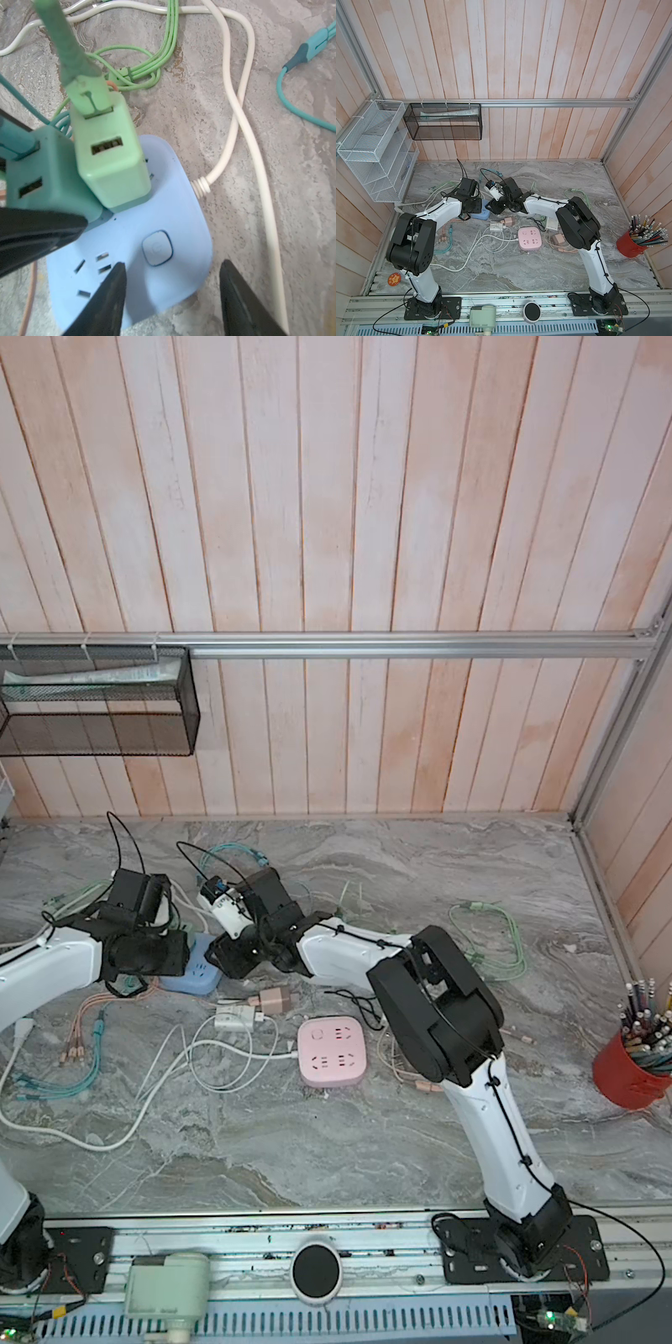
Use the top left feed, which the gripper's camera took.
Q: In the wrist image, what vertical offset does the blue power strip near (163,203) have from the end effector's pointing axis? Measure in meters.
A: 0.019 meters up.
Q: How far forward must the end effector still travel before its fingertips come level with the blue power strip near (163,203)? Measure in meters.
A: 0.026 meters.
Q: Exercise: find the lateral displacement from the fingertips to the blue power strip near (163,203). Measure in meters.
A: 0.002 meters left.
